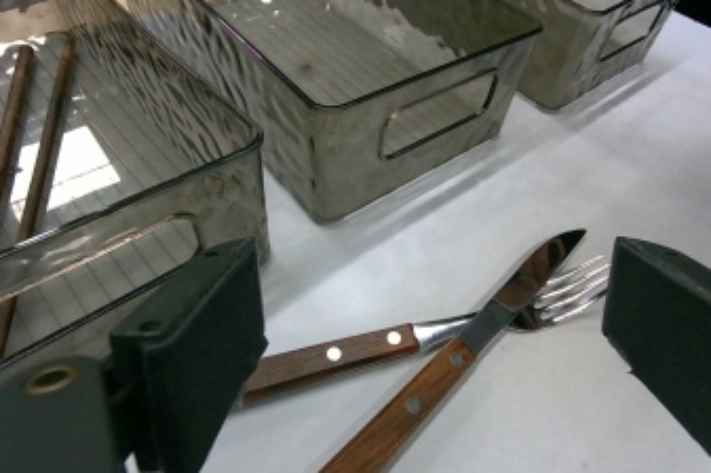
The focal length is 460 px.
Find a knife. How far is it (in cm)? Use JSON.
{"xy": [359, 461], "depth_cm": 16.6}
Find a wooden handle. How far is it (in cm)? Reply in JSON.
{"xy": [410, 404], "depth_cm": 18.0}
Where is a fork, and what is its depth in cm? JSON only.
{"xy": [298, 368], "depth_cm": 18.5}
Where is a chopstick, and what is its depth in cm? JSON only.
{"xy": [5, 148], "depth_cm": 23.8}
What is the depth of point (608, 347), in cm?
21.8
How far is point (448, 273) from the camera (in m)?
0.234
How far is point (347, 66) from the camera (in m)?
0.338
